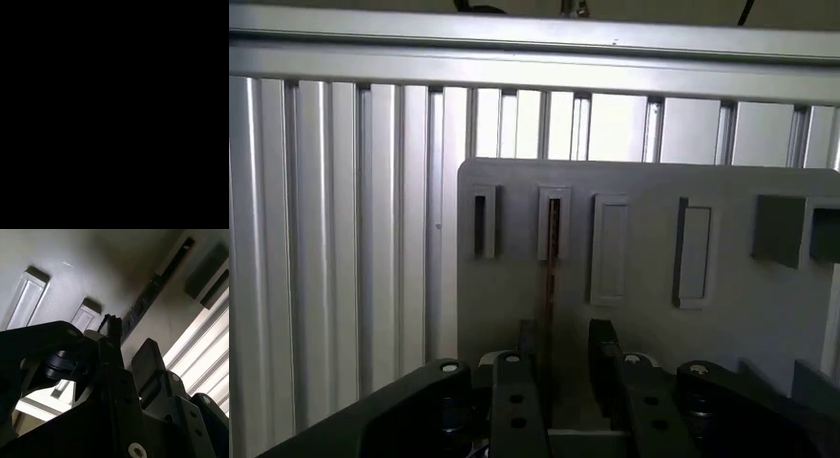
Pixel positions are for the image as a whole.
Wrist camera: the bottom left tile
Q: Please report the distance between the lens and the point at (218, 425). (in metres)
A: around 0.098 m
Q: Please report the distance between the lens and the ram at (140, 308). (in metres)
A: around 0.179 m
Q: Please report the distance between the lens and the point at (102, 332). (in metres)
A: around 0.145 m
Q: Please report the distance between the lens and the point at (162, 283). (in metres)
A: around 0.165 m
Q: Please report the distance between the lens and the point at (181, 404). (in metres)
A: around 0.093 m
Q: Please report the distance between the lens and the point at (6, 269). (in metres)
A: around 0.178 m
